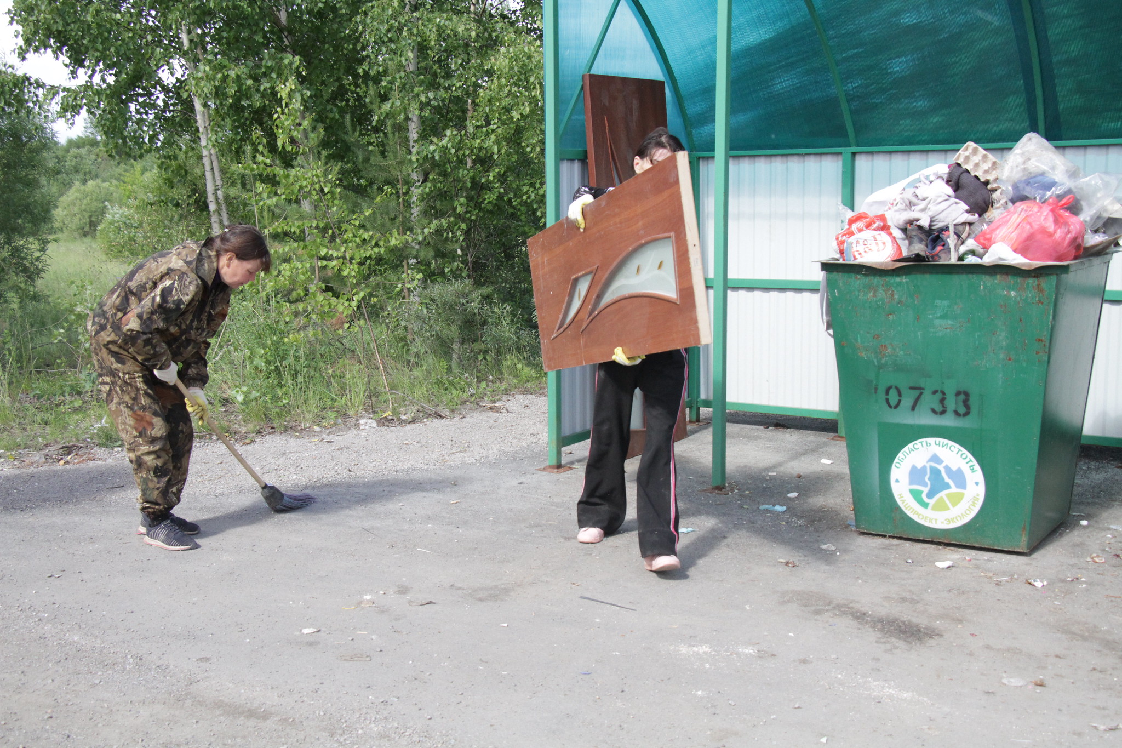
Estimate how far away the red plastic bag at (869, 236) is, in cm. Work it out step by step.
Endpoints: (835, 243), (898, 243)
Actual size ~ 28.5 cm
Size in the image = 898 - 835 = 63 px
Focal length ~ 900 px
Depth = focal length * actual size / size in the image = 900 * 28.5 / 63 = 407.1 cm
